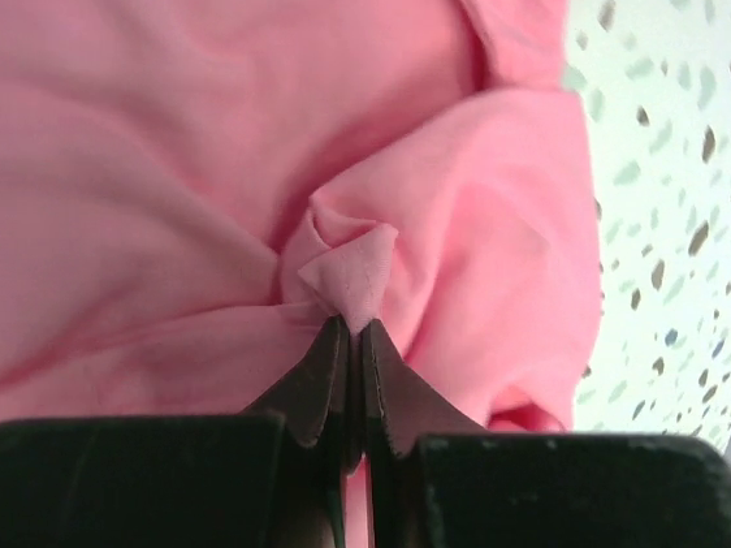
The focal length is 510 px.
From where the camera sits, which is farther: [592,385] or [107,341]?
[592,385]

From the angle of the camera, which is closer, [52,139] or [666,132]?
[52,139]

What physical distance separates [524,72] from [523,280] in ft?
0.240

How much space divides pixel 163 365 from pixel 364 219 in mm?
75

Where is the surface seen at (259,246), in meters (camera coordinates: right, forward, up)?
(-0.033, 0.158, 0.008)

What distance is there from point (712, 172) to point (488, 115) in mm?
198

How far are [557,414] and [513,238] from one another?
0.314 ft

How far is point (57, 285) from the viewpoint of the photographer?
0.138 metres

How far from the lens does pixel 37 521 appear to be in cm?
3.0

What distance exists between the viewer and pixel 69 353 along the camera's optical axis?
14.6cm

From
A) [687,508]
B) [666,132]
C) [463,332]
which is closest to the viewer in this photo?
[687,508]

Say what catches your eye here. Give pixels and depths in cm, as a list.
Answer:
- pink t-shirt [354, 280]: 14.3 cm

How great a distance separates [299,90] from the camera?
154 millimetres

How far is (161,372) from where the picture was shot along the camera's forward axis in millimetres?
154

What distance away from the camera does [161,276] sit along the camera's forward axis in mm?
149

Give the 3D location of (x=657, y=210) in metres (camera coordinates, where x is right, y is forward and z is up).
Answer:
(0.158, 0.276, 0.035)

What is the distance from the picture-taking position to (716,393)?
0.425 m

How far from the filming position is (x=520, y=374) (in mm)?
196
